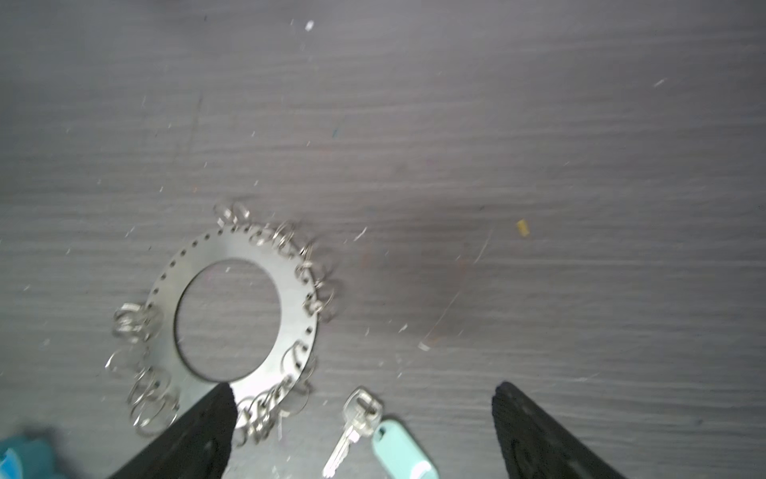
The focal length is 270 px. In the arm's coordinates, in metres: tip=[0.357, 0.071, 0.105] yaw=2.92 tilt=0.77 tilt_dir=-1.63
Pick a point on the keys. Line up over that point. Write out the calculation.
Keys: pixel (356, 418)
Going straight down, the gripper lands at: (384, 362)
Gap right in the picture ≈ -0.020 m
Gap up in the picture ≈ -0.033 m
Picture right, in the arm's axes = (cos(yaw), sin(yaw)) = (cos(2.92), sin(2.92)) = (-0.976, 0.220)
Picture up, in the arm's axes = (-sin(yaw), cos(yaw)) = (-0.220, -0.976)
Move = gap right · picture right + gap up · picture up = -0.020 · (-0.976, 0.220) + (-0.033) · (-0.220, -0.976) = (0.027, 0.028) m
New position = tip + move = (0.357, 0.071) + (0.027, 0.028) = (0.384, 0.099) m
Distance to move = √(0.027² + 0.028²) = 0.039 m
Lined up already (within 0.02 m)? 0.039 ≥ 0.02, so no
